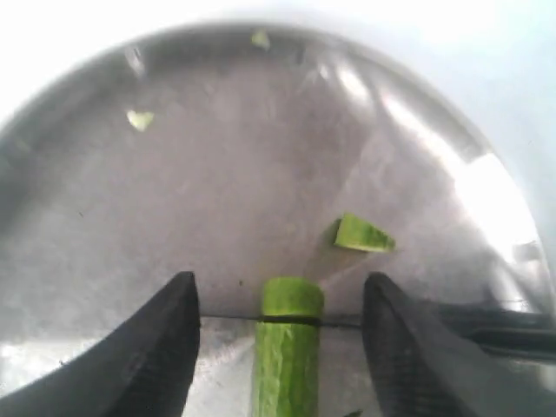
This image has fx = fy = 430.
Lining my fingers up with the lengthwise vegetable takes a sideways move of 0.002 metres right.
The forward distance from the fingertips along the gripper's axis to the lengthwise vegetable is 0.026 metres.
